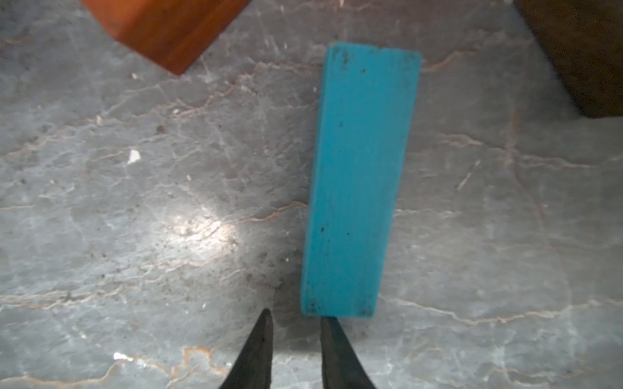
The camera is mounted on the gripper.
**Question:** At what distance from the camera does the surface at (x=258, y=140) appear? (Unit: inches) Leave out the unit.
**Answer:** 3.3

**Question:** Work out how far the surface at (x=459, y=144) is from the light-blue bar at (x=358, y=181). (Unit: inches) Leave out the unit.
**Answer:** 1.9

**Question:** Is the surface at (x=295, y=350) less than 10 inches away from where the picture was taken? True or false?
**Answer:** true

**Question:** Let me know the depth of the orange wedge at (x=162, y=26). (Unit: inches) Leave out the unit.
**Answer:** 2.2

